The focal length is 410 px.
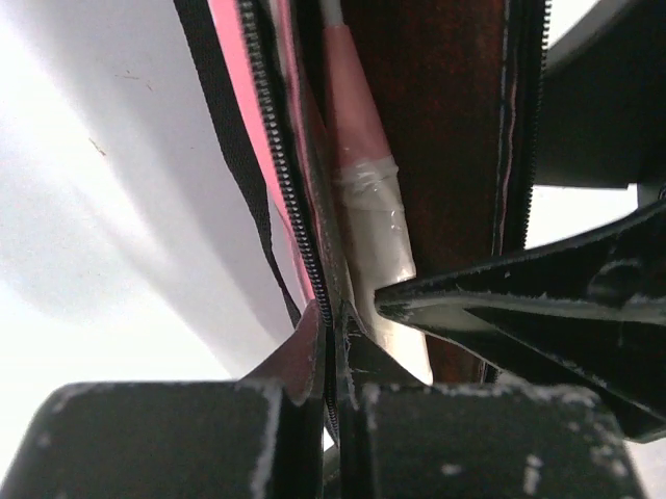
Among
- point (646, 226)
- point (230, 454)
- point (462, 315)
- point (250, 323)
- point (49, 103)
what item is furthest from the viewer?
point (250, 323)

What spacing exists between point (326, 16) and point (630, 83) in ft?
0.29

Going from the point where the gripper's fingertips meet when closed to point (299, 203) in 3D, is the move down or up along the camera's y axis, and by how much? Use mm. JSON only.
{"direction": "up", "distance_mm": 31}

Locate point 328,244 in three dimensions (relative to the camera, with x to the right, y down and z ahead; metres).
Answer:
(-0.003, -0.003, 0.121)

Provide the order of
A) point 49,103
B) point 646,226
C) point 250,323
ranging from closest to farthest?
point 646,226, point 49,103, point 250,323

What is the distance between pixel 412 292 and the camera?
113 millimetres

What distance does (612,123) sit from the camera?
0.409 feet

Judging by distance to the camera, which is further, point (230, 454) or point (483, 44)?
point (483, 44)

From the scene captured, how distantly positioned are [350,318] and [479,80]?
0.08 m

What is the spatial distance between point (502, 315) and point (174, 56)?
0.20 meters

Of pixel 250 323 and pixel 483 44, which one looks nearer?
pixel 483 44

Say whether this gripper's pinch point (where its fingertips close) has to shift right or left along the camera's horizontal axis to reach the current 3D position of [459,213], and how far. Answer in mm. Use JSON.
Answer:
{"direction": "right", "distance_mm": 44}

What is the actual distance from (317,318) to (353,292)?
3.0 cm

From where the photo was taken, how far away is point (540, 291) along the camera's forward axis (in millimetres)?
84

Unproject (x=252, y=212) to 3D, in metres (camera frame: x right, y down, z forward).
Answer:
(-0.049, -0.025, 0.234)

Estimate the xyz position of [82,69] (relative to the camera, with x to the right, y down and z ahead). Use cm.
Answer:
(-12.4, -9.1, 19.5)

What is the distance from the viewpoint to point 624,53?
10.9 centimetres

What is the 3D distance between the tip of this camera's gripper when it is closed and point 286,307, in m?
0.11

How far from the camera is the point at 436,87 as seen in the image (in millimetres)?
129

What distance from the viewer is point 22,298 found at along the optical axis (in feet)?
0.69

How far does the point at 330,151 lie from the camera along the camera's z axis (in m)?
0.13

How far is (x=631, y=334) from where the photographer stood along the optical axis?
0.297ft

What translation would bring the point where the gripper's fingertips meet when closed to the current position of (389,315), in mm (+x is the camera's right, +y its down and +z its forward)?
(18, 1, -24)

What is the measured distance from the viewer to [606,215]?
0.31m

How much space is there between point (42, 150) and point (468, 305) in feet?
0.70

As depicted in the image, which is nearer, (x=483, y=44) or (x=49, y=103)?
(x=483, y=44)
